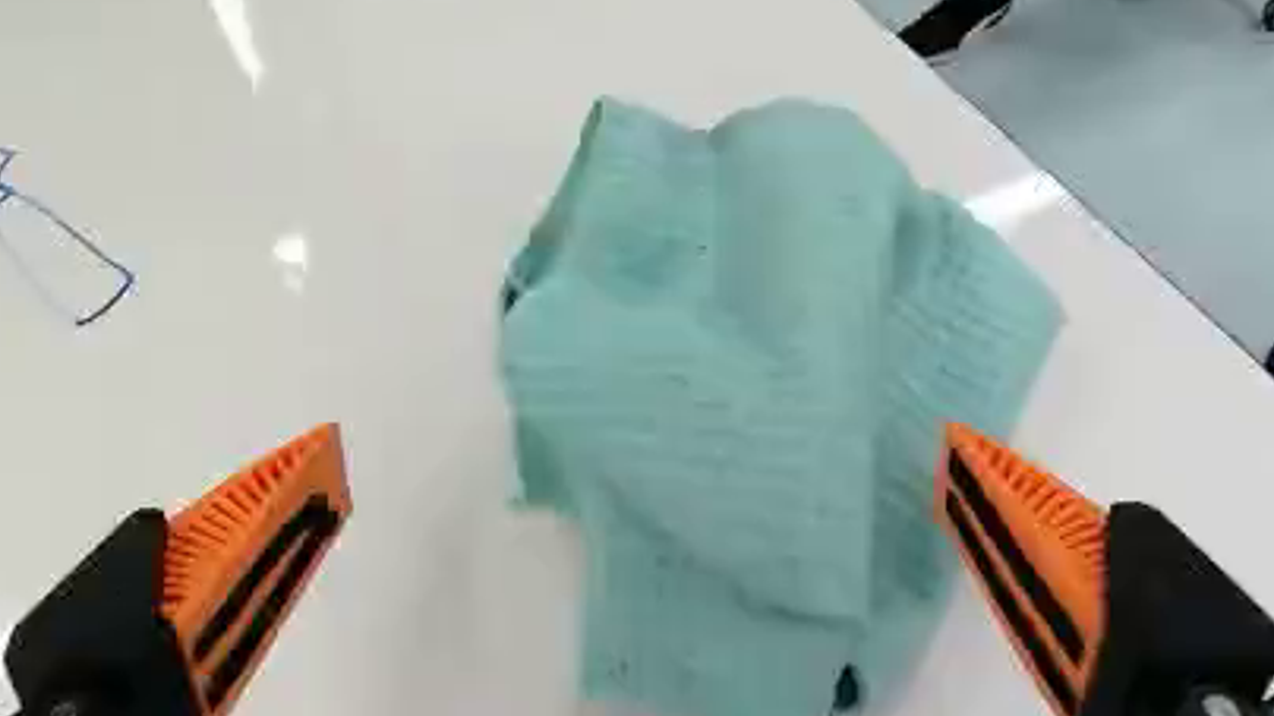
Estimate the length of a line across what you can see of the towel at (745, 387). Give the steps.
Physical size ≈ 21.1 cm
Edges: (609, 703), (862, 121)
Apparent size = sqrt((862 - 609)^2 + (703 - 121)^2) = 635 px
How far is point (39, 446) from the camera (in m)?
0.265
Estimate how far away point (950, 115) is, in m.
0.357
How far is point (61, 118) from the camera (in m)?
0.359
